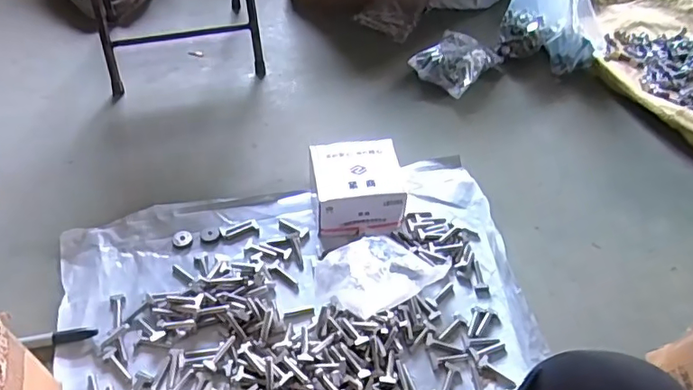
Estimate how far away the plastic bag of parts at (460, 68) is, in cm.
117.0
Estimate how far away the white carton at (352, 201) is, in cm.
88.8
